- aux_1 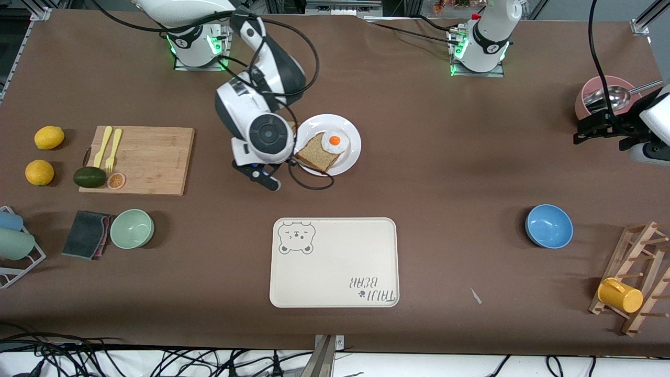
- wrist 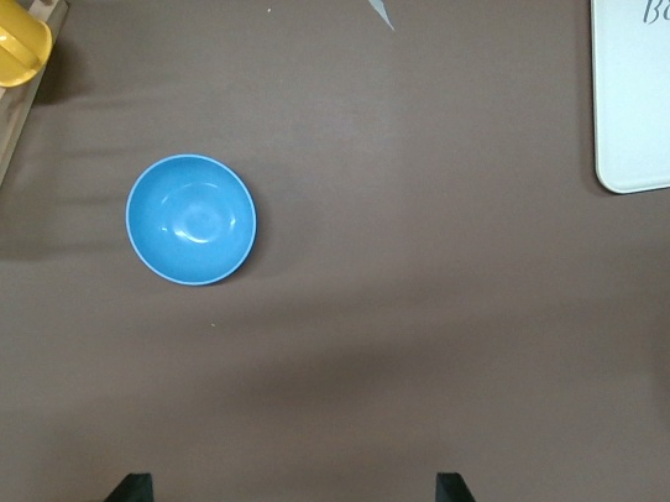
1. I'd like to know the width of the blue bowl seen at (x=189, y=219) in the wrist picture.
About 13.7cm across.
